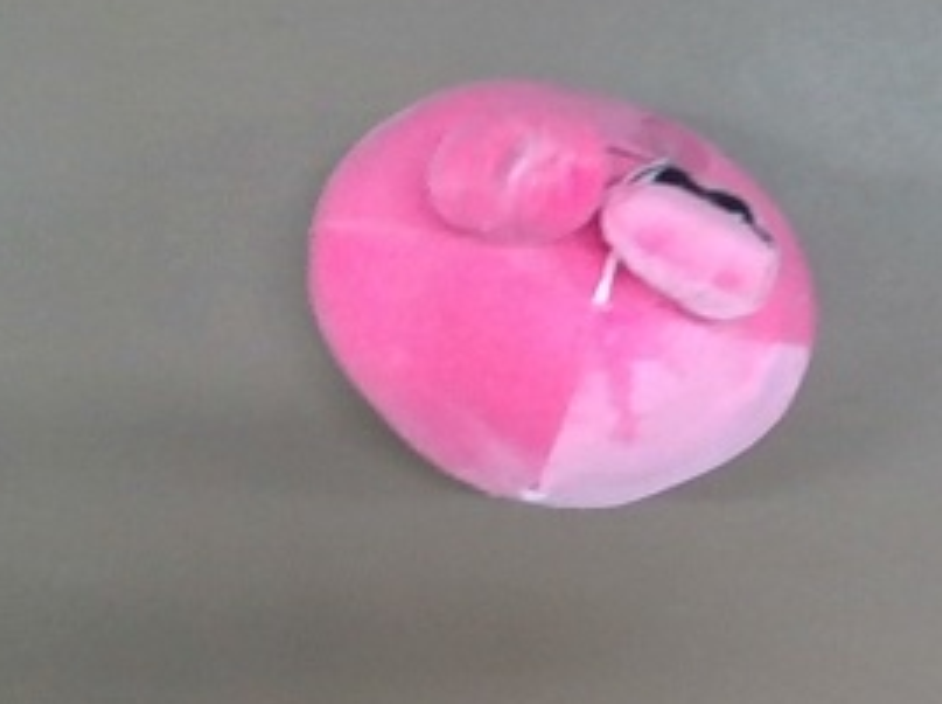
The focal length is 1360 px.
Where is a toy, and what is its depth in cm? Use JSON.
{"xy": [558, 292], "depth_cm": 44.2}
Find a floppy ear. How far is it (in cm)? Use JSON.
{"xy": [513, 176], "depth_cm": 42.1}
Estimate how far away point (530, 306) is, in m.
0.447
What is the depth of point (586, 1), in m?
0.552
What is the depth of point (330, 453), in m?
0.593
